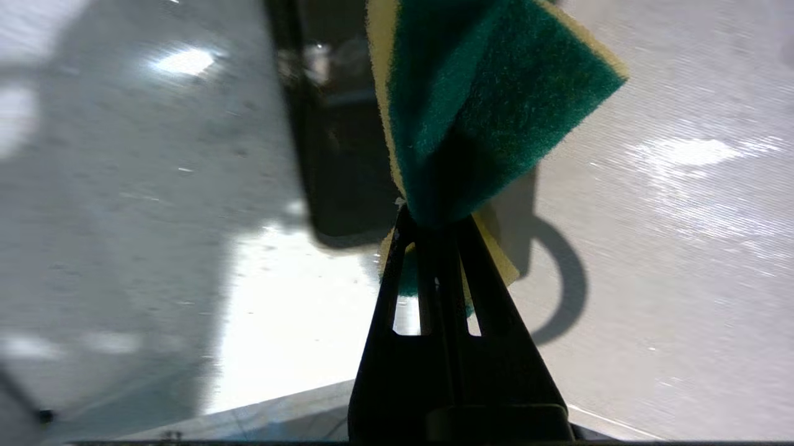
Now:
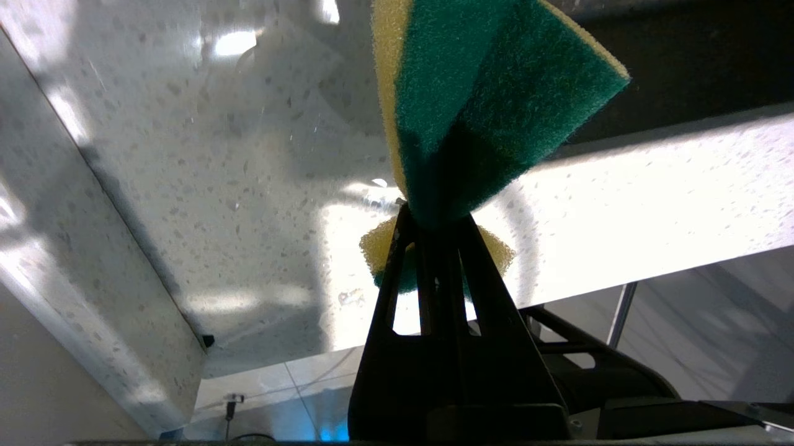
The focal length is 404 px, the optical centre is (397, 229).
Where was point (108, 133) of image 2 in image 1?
out of view
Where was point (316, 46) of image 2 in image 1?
[146, 144]
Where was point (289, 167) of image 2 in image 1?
[134, 249]
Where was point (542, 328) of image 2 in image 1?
hidden
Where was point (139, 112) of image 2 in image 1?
out of view
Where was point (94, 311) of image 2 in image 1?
out of view
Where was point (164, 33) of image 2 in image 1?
out of view
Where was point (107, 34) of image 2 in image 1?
out of view
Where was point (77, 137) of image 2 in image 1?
out of view
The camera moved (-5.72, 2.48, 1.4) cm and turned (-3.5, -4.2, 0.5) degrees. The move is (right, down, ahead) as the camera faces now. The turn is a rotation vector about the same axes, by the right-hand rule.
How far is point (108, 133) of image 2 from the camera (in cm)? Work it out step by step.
Match in image 1: out of view, so can't triangulate
Estimated depth: about 14.8 cm
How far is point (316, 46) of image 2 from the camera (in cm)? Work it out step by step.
Match in image 1: (146, 144)
Lens distortion: small
With the camera's turn undone = (146, 144) rotated by (3.5, 4.2, -0.5) degrees = (181, 124)
Shift in x = 181 - 316 = -135 px
Pixels from centre = 181 - 397 = -216 px
Depth = (focal length * move right - pixels from centre * move ahead) / shift = (404 * (-5.72) - (-216) * 1.4) / (-135) = (-2310.88 - (-302.4)) / (-135) = -2008.48 / (-135) = 14.9 cm
